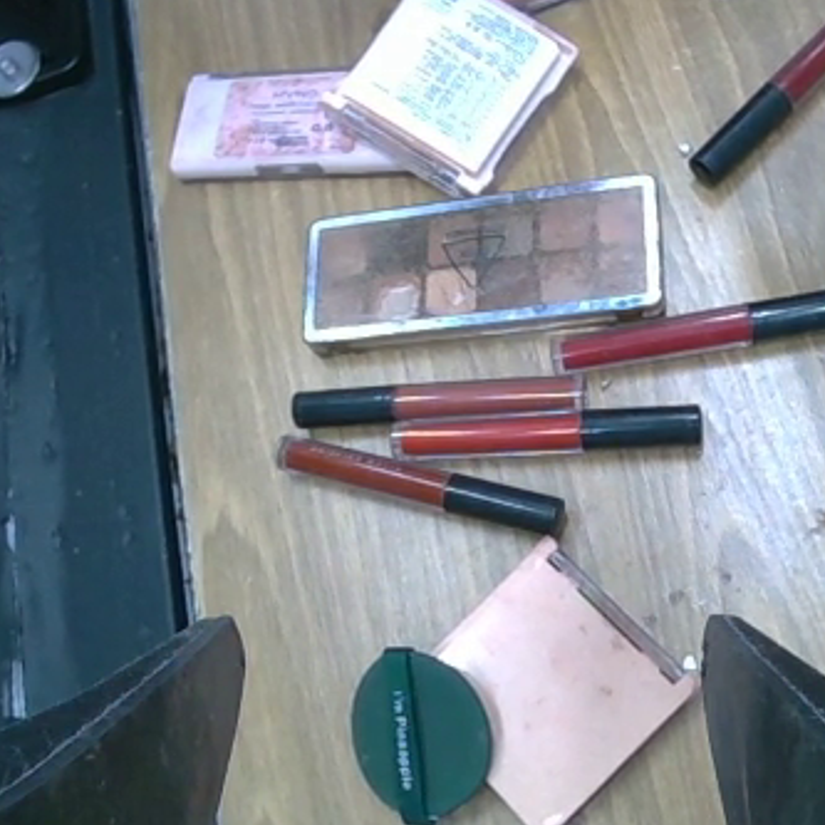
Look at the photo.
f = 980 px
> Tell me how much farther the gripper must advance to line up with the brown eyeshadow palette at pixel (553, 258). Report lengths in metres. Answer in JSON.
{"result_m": 0.20}
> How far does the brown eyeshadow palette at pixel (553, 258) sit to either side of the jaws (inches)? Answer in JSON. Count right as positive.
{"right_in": 1}
